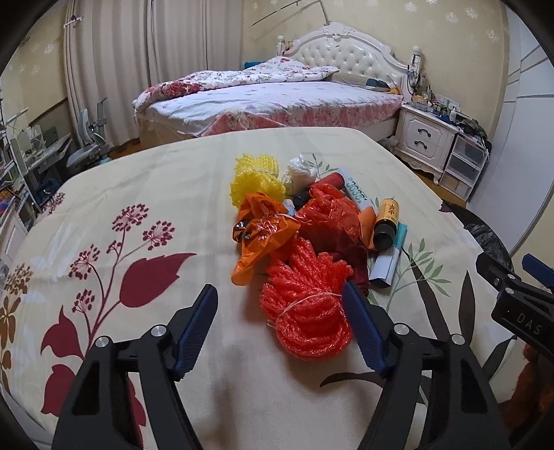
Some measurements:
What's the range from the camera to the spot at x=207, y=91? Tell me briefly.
Roughly 107.2 centimeters.
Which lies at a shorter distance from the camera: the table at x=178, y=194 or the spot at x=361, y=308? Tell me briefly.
The spot at x=361, y=308 sits closer.
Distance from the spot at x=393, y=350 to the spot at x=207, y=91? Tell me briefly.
~140.5 centimeters
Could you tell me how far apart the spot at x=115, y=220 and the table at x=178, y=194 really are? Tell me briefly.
Straight line: 9.7 centimeters.
